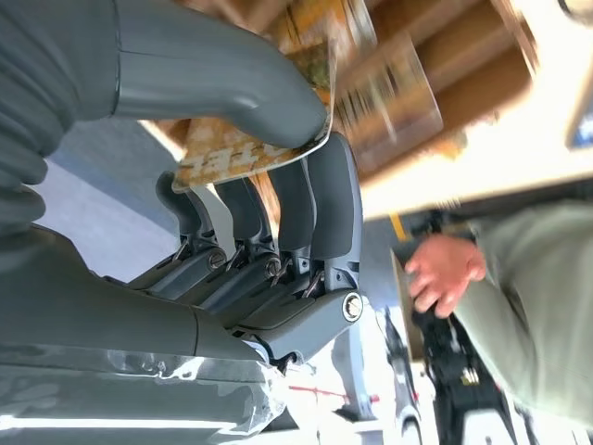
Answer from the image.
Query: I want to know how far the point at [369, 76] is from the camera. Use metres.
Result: 0.212
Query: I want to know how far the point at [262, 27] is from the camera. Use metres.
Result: 0.219
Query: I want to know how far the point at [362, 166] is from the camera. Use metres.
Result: 0.238
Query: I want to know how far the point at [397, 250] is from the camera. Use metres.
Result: 2.407
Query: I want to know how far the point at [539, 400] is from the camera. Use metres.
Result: 0.629
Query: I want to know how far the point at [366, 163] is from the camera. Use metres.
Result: 0.235
